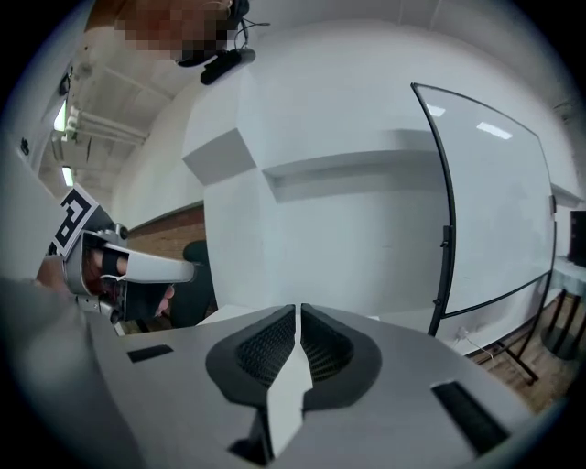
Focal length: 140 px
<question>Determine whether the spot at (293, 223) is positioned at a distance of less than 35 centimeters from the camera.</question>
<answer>No.</answer>
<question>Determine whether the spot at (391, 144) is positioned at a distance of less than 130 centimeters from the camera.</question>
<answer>Yes.</answer>
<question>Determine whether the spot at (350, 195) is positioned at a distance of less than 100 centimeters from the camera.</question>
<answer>Yes.</answer>
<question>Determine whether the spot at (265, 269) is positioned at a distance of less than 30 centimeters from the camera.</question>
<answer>No.</answer>
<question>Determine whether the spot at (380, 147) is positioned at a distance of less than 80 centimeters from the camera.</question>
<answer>Yes.</answer>
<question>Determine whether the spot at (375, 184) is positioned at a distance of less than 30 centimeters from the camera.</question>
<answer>No.</answer>
